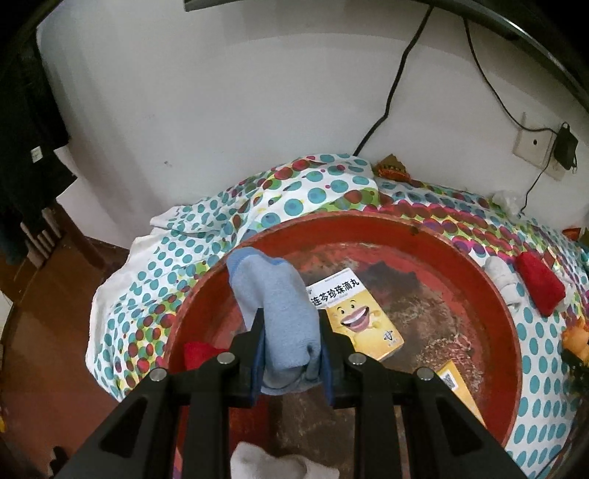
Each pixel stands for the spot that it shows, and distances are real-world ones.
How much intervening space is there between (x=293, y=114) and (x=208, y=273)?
263 mm

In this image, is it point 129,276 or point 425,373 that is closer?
point 425,373

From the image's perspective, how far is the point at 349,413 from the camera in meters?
0.133

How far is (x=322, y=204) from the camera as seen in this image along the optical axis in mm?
251

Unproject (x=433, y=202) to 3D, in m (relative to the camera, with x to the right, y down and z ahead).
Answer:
(0.204, -0.074, 0.270)

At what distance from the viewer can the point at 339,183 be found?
0.268 meters

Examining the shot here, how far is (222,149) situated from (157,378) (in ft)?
1.320

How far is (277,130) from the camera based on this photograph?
1.056 ft

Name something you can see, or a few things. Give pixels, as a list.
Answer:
- red tray [507,316]

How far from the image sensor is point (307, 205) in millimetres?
255

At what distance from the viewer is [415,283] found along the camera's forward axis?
0.642 feet

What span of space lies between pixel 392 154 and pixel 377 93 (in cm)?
9.8

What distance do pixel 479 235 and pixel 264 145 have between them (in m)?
0.360

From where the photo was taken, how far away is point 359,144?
0.302 meters

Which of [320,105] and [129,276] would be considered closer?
[320,105]

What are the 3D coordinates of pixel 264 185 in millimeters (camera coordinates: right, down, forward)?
(-35, -94, 295)

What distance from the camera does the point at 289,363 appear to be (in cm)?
9.3

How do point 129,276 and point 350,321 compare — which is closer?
point 350,321
